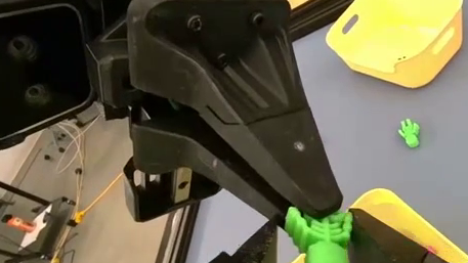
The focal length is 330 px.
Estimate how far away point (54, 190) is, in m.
3.367
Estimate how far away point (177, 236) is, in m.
0.491
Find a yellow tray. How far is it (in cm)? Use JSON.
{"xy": [393, 36], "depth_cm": 45.0}
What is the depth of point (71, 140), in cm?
373.5
